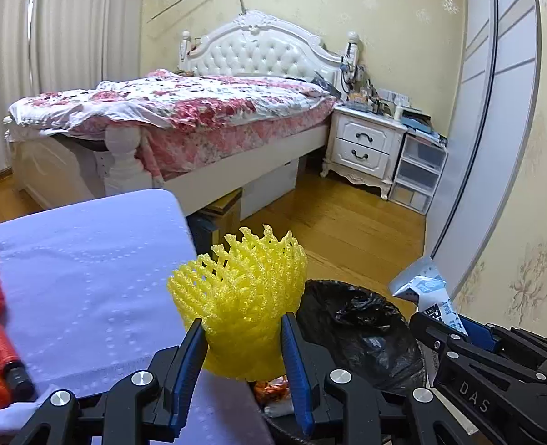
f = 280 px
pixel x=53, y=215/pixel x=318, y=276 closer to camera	pixel x=53, y=215
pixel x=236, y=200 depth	1196 mm
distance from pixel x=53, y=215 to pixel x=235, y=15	2794 mm
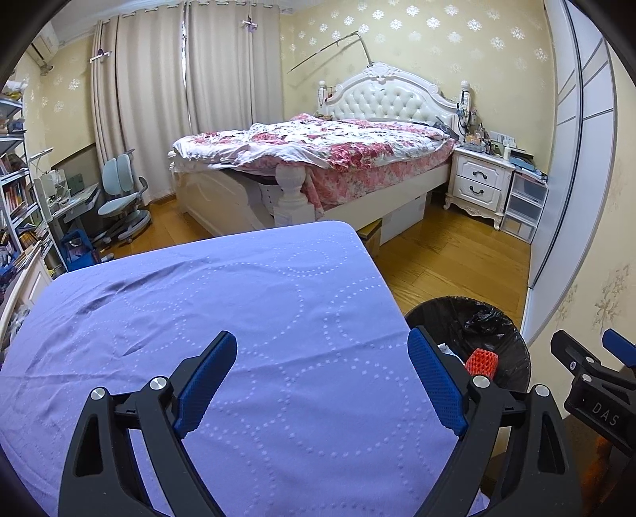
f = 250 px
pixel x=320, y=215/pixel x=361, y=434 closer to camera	pixel x=361, y=434
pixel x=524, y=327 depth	824 mm
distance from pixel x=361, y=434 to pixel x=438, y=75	2615 mm
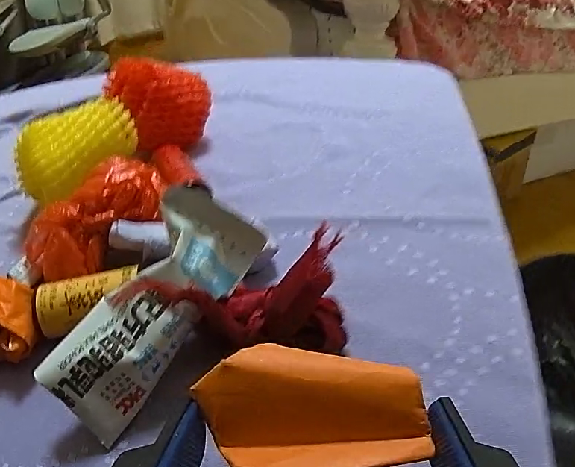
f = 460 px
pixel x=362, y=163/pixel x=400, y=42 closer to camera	pixel x=362, y=163
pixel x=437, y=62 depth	800 mm
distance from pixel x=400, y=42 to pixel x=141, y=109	596 mm
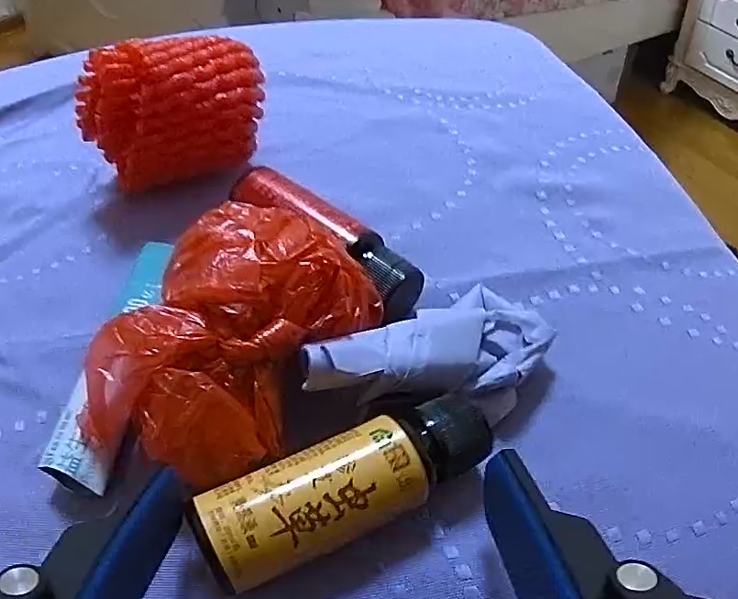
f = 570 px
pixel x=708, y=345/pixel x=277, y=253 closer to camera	pixel x=277, y=253
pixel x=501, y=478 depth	104 mm
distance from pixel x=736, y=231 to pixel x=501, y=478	1479 mm
